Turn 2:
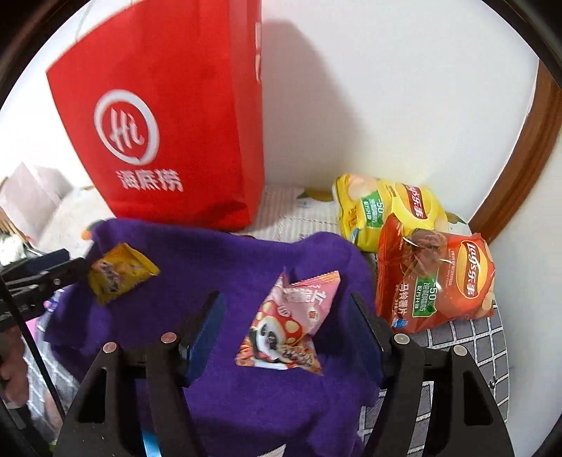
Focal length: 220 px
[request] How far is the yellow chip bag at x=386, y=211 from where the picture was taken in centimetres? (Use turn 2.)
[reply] About 22.6 centimetres.
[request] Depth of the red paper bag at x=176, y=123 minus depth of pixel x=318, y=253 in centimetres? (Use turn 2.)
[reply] About -7.2 centimetres.
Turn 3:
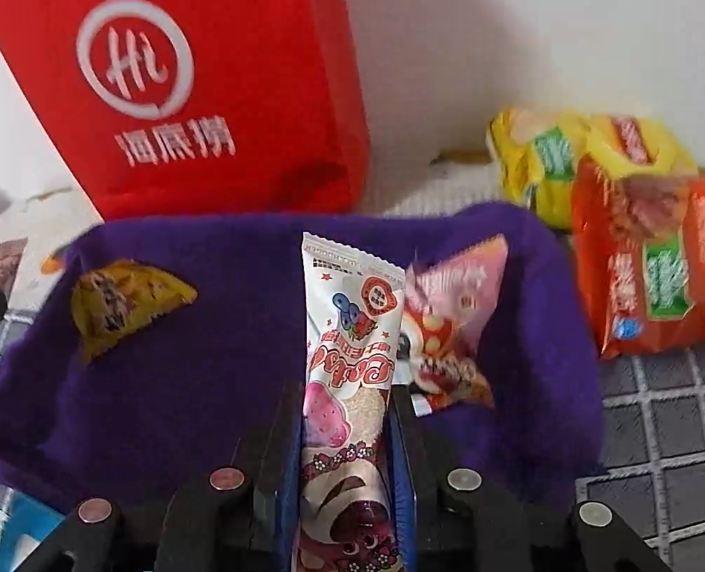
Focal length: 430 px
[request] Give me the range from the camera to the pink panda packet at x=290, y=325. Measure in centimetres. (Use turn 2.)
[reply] About 15.1 centimetres.
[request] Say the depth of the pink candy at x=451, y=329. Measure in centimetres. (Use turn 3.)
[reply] About 18.2 centimetres.
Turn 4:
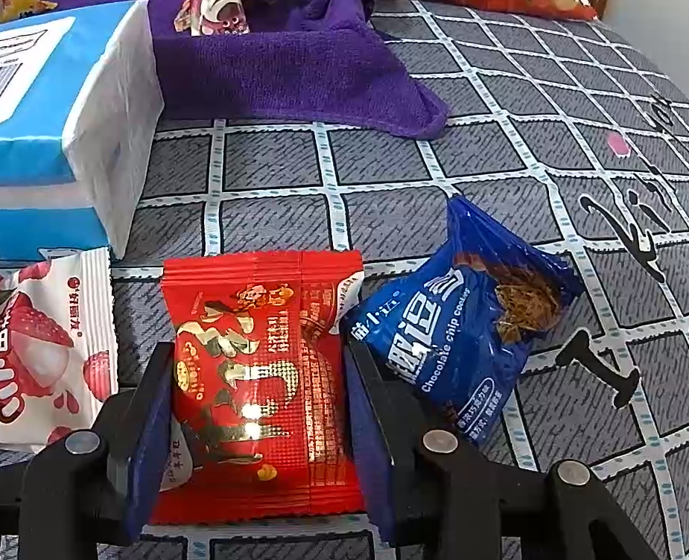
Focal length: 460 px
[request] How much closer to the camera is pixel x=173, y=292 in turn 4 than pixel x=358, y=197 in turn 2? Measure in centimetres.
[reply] 12.8 centimetres.
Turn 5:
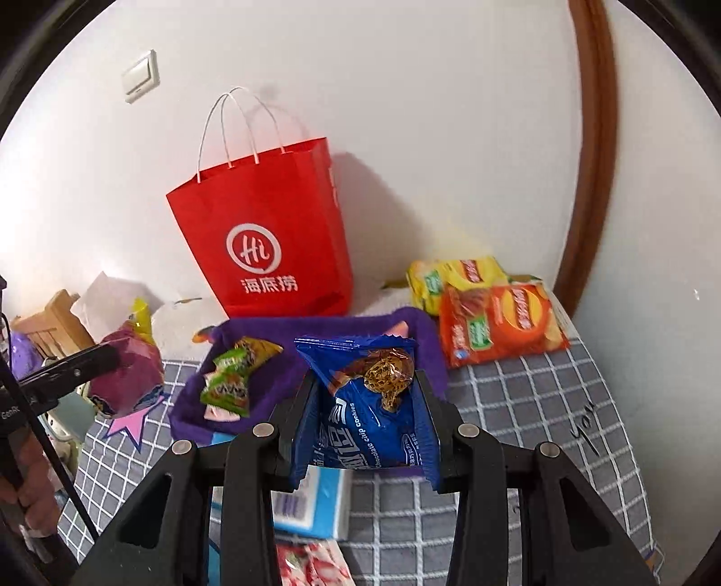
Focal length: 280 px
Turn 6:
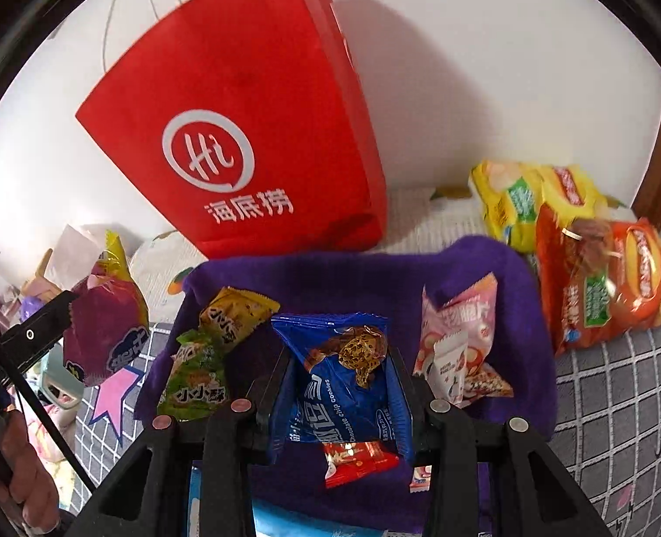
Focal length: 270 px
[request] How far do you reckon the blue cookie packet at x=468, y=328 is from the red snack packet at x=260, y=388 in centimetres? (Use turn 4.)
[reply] About 5.4 centimetres.
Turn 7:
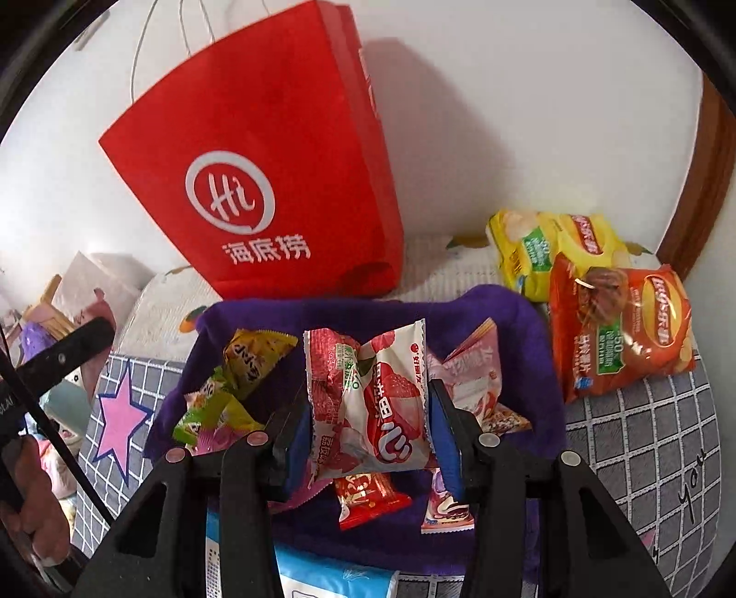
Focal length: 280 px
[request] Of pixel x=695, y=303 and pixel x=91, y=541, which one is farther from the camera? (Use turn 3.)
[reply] Pixel x=695, y=303.
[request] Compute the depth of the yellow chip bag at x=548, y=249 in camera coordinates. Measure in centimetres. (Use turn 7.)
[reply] About 22.3 centimetres.
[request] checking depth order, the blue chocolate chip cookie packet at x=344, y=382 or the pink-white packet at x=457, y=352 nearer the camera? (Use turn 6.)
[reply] The blue chocolate chip cookie packet.
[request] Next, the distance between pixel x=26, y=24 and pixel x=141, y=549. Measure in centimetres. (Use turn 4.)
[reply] About 18.3 centimetres.
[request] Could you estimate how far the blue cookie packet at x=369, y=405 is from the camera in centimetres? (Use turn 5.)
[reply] About 10.3 centimetres.
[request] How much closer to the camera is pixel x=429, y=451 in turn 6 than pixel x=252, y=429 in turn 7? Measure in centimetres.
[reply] 12.1 centimetres.
